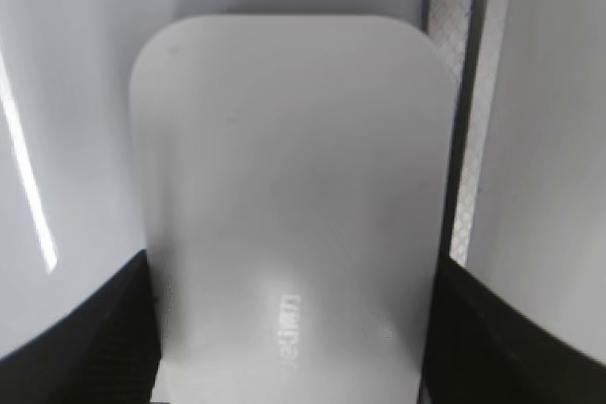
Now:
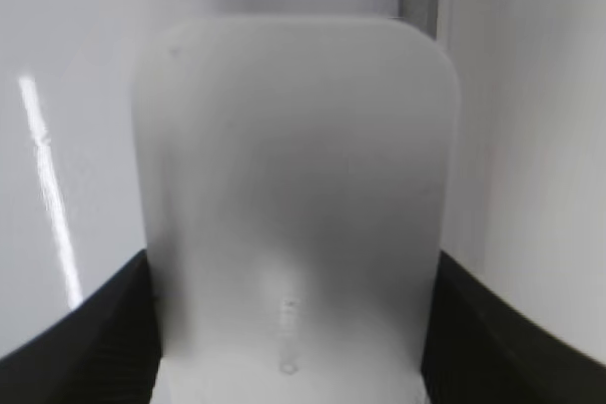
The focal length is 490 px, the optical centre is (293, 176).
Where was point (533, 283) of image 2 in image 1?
out of view
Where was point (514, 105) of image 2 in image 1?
out of view
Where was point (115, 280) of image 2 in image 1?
on the gripper
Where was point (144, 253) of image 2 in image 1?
on the gripper
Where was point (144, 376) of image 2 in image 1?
on the gripper
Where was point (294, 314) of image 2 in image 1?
moved
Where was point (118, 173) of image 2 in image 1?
out of view
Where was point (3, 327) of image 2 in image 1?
out of view
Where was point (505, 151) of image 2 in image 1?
out of view
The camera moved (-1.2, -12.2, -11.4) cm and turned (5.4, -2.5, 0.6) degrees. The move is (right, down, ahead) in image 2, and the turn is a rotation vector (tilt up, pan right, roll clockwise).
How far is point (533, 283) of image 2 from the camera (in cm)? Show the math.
Same point in image 1: out of view, so can't triangulate
Estimated depth ≈ 20.9 cm
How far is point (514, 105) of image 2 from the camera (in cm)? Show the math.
Same point in image 1: out of view, so can't triangulate
Estimated depth ≈ 18.6 cm
